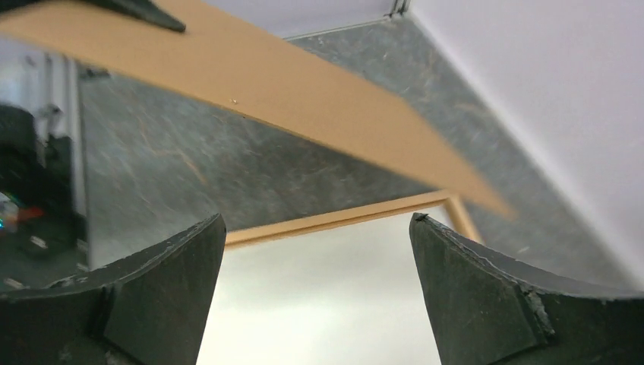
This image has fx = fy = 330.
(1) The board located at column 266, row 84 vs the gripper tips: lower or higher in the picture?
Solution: higher
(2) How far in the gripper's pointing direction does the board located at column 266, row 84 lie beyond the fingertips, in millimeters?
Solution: 161
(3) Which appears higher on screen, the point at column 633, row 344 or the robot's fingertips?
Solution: the robot's fingertips
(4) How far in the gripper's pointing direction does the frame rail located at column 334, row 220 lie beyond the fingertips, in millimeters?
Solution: 172
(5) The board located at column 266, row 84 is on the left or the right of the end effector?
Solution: left
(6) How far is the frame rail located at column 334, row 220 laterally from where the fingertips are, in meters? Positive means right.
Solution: +0.022
